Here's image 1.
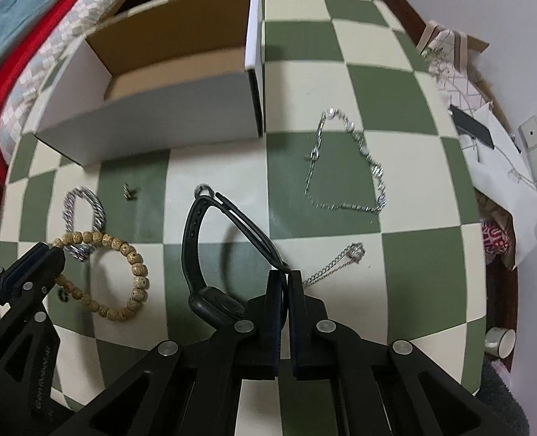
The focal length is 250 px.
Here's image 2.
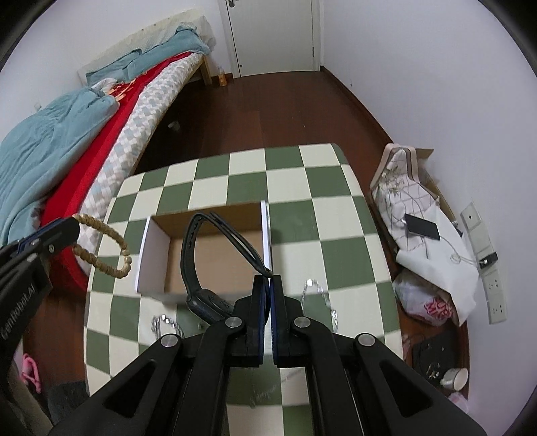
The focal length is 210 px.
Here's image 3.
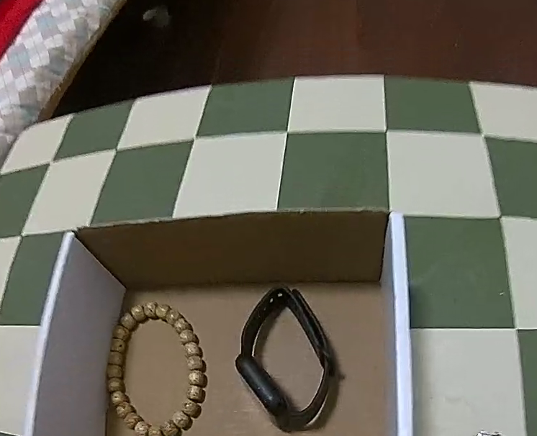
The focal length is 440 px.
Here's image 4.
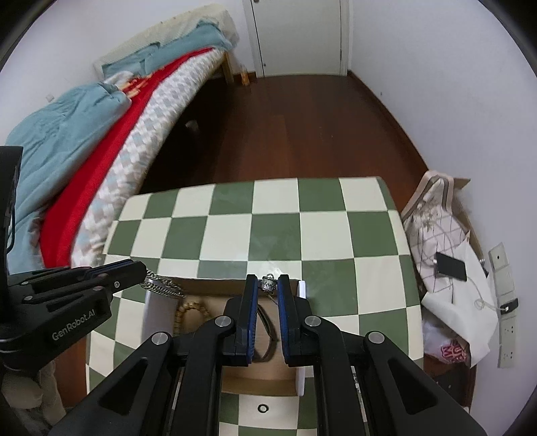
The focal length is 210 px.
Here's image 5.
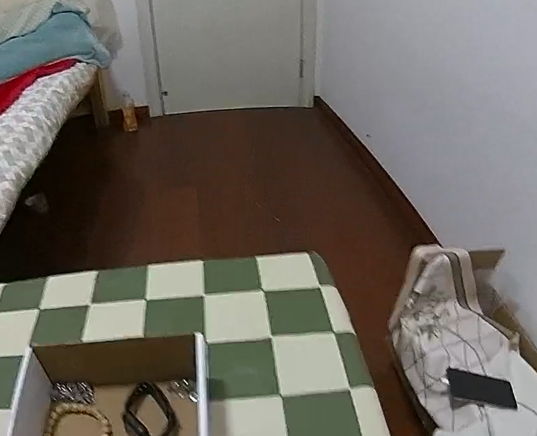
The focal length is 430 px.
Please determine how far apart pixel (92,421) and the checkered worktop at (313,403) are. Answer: 22.9 centimetres
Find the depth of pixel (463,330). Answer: 81.7 centimetres
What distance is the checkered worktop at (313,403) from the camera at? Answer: 40.1 centimetres
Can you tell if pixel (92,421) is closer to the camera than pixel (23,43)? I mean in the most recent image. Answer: yep
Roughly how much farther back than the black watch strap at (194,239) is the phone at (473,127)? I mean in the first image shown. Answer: 27.9 centimetres
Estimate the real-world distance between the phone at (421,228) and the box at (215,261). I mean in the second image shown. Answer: 62.9 centimetres
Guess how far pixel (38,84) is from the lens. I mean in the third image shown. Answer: 52.9 centimetres
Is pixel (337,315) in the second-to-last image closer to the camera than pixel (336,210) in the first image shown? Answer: nope
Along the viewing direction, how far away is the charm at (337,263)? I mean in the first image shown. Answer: 15.1 centimetres
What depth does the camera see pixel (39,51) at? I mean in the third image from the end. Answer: 54.7 centimetres
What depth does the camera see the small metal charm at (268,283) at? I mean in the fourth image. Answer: 12.8 centimetres
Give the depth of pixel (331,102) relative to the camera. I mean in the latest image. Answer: 223.6 centimetres
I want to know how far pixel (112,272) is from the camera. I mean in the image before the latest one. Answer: 12.2 centimetres
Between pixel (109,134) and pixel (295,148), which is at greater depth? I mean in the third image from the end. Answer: pixel (109,134)
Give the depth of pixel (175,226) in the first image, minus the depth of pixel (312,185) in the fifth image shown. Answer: -153.2 centimetres
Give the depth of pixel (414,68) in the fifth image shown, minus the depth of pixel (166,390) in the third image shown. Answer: 108.6 centimetres
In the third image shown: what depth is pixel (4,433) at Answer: 24.7 centimetres
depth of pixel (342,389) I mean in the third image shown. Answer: 22.4 centimetres
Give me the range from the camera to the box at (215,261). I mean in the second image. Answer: 30.7 centimetres
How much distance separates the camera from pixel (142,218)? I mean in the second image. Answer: 36.7 centimetres
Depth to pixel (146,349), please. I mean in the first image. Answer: 14.5 centimetres
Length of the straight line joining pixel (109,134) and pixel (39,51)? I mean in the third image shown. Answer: 30.1 centimetres
